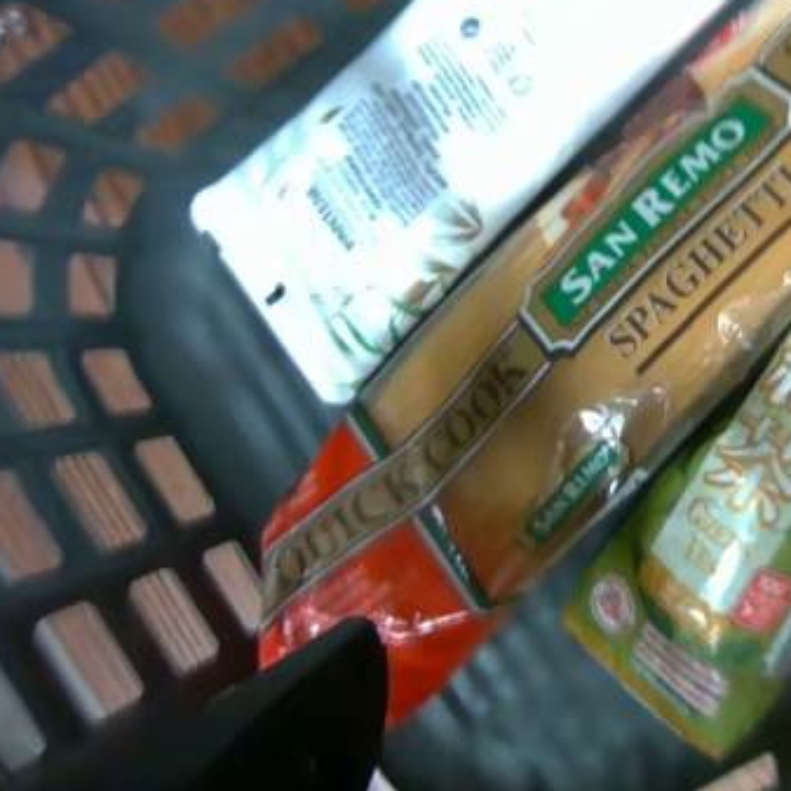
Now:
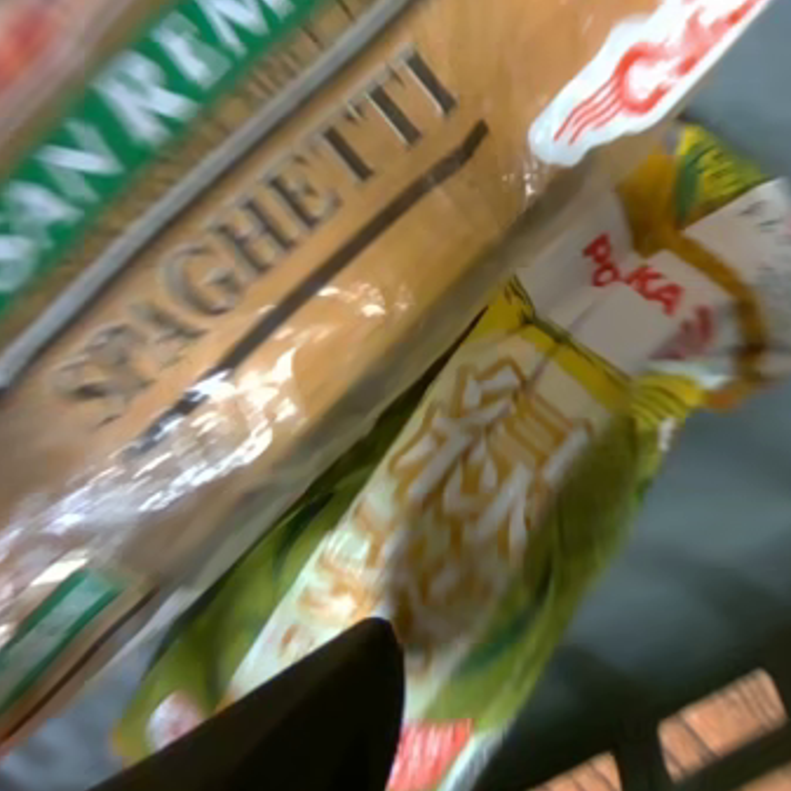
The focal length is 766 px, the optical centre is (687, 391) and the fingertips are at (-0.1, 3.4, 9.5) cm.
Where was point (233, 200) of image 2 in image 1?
[697, 241]
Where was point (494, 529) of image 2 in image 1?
out of view
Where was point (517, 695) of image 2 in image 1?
out of view
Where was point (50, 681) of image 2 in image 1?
[572, 518]
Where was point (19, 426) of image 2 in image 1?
[584, 362]
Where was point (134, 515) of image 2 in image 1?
[638, 405]
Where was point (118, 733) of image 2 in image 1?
[571, 609]
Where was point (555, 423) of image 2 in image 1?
out of view
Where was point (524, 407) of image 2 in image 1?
out of view
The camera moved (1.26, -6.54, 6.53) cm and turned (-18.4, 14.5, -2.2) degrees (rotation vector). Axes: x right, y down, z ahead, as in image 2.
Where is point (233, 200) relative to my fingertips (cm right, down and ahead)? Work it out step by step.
In image 1: (697, 241)
Lens distortion: small
Without the rotation = (697, 241) rotated by (18.4, -14.5, 2.2) degrees = (498, -56)
Shift in x = 498 - 233 = 265 px
Pixels from centre = 498 - 687 = -189 px
Depth = (focal length * move right - pixels from centre * move ahead) / shift = (766 * 1.26 - (-189) * 6.53) / 265 = (965.16 - (-1234.17)) / 265 = 2199.33 / 265 = 8.3 cm
Right of the camera = (x - centre x) * depth / focal length = (233 - 687) * 8.3 / 766 = -4.9 cm
Down from the camera = (y - centre y) * depth / focal length = (200 - 391) * 8.3 / 766 = -2.1 cm
From the fingertips = (right, down, depth) - fingertips = (-4.9, -2.1, 8.3) - (-0.1, 3.4, 9.5) = (-4.8, -5.5, -1.2) cm
Between the fingers? no
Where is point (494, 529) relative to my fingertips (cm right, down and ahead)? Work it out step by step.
In image 1: out of view, so can't triangulate
Depth by eye: about 9.7 cm
Right of the camera = (x - centre x) * depth / focal length = (494 - 687) * 9.7 / 766 = -2.4 cm
Down from the camera = (y - centre y) * depth / focal length = (529 - 391) * 9.7 / 766 = 1.7 cm
From the fingertips = (right, down, depth) - fingertips = (-2.4, 1.7, 9.7) - (-0.1, 3.4, 9.5) = (-2.3, -1.7, 0.2) cm
Between the fingers? maybe
